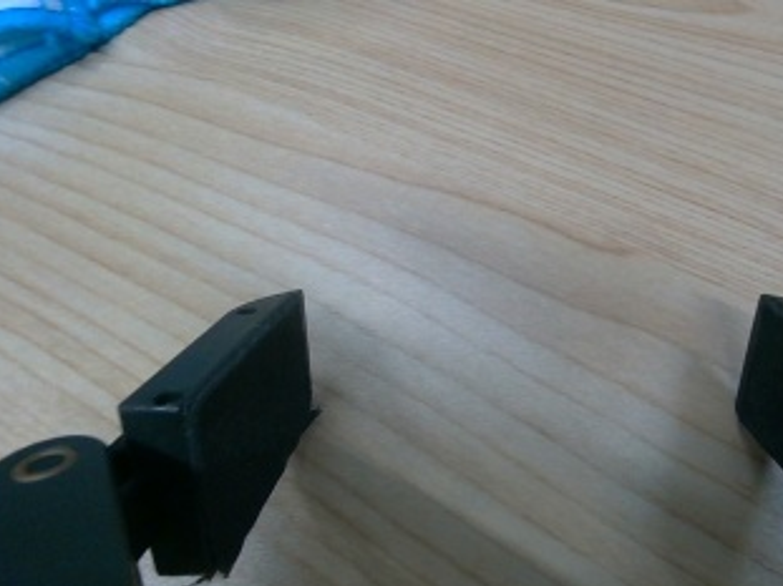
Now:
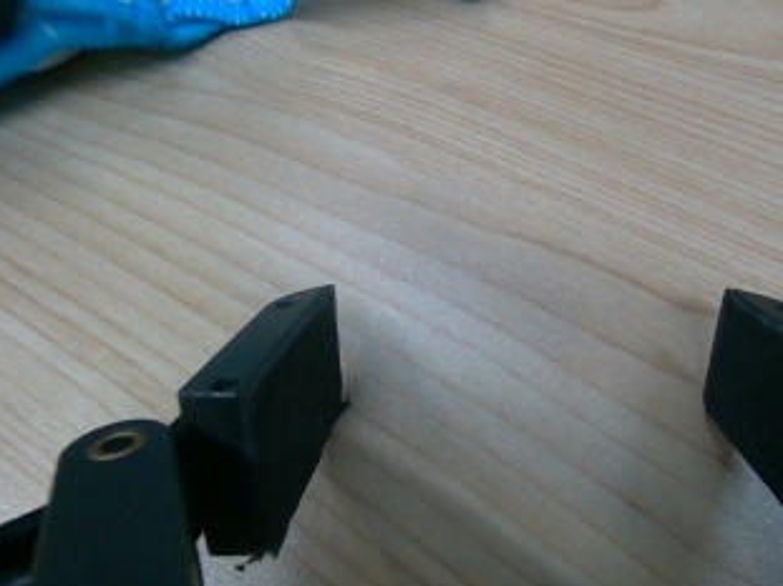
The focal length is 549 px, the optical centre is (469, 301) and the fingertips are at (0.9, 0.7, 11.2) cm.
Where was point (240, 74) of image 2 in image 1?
[162, 44]
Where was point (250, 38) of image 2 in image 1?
[173, 10]
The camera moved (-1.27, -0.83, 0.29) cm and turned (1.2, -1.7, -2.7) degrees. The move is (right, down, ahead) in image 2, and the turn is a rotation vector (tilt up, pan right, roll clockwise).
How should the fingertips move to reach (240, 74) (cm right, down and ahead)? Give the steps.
Match in image 1: (162, 44)
Lens distortion: small
With the camera's turn undone = (162, 44) rotated by (-1.2, 1.7, 2.7) degrees = (198, 48)
Disparity in x = 198 - 240 = -42 px
Pixels from centre = 198 - 469 = -271 px
Depth = (focal length * move right - pixels from centre * move ahead) / disparity = (549 * (-1.27) - (-271) * 0.29) / (-42) = (-697.23 - (-78.59)) / (-42) = -618.64 / (-42) = 14.7 cm
Right of the camera = (x - centre x) * depth / focal length = (240 - 469) * 14.7 / 549 = -6.1 cm
Down from the camera = (y - centre y) * depth / focal length = (74 - 301) * 14.7 / 549 = -6.1 cm
Offset = (right, down, depth) - fingertips = (-6.1, -6.1, 14.7) - (0.9, 0.7, 11.2) = (-7.0, -6.8, 3.5) cm
Would closing now pinch that exact spot? no
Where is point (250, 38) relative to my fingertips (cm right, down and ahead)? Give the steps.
Match in image 1: (173, 10)
Lens distortion: small
With the camera's turn undone = (173, 10) rotated by (-1.2, 1.7, 2.7) degrees = (210, 16)
Disparity in x = 210 - 250 = -40 px
Pixels from centre = 210 - 469 = -259 px
Depth = (focal length * move right - pixels from centre * move ahead) / disparity = (549 * (-1.27) - (-259) * 0.29) / (-40) = (-697.23 - (-75.11)) / (-40) = -622.12 / (-40) = 15.6 cm
Right of the camera = (x - centre x) * depth / focal length = (250 - 469) * 15.6 / 549 = -6.2 cm
Down from the camera = (y - centre y) * depth / focal length = (38 - 301) * 15.6 / 549 = -7.5 cm
Offset = (right, down, depth) - fingertips = (-6.2, -7.5, 15.6) - (0.9, 0.7, 11.2) = (-7.1, -8.2, 4.4) cm
Would closing now pinch that exact spot? no
